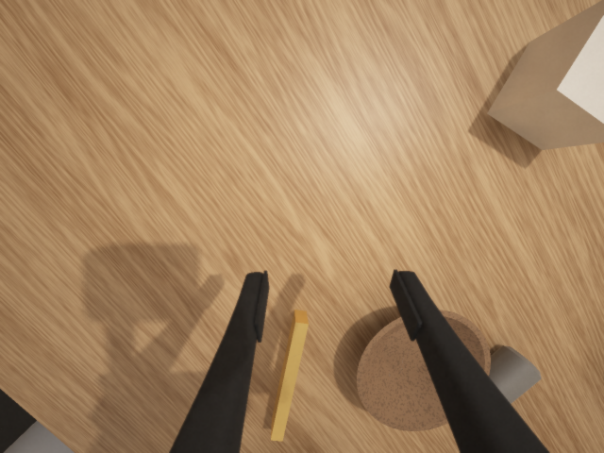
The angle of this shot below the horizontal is 79°.
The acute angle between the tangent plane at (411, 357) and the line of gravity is 90°.
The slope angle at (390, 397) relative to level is 45°.
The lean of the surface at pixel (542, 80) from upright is 0°.
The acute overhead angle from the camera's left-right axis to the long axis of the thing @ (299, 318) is 79°.
